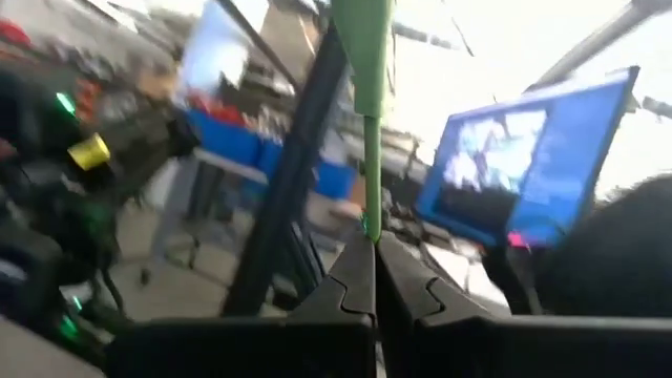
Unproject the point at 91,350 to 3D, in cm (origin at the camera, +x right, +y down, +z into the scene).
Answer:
(-27.8, 18.0, 37.4)

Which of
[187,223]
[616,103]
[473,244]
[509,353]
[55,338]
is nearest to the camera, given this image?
[509,353]

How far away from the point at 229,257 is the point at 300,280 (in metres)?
2.41

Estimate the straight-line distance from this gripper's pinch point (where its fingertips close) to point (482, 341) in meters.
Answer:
0.07

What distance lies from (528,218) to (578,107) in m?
0.24

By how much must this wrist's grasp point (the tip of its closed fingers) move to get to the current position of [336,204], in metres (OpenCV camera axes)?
(-0.042, 0.071, 1.843)

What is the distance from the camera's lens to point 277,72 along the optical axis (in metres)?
3.59

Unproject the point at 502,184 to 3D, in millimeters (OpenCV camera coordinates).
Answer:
(387, -10, 820)

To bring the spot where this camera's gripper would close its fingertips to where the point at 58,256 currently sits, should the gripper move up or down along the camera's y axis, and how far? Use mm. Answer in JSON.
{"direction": "down", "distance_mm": 58}

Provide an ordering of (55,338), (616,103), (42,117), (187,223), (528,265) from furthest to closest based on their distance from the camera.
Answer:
1. (187,223)
2. (616,103)
3. (528,265)
4. (55,338)
5. (42,117)

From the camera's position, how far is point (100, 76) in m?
2.64

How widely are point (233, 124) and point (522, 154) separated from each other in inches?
57.16

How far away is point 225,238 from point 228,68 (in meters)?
1.79

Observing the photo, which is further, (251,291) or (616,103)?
(616,103)

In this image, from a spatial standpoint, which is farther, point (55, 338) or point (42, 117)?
point (55, 338)

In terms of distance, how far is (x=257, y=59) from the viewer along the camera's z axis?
3499mm

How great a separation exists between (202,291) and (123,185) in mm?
1903

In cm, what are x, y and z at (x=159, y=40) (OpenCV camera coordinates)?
(-189.1, -153.0, 348.9)

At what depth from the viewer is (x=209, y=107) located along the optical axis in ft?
6.10

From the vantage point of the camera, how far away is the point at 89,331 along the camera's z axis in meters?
0.40

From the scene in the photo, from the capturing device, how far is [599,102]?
63.8 cm

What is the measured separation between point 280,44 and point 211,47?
2.279 ft

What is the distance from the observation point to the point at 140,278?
78.45 inches

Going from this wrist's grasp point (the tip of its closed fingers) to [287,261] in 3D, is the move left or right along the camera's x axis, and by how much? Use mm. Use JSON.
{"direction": "left", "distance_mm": 65}

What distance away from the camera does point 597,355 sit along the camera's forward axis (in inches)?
1.38

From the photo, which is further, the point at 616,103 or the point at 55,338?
the point at 616,103

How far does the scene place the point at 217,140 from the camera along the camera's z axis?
181.9 centimetres
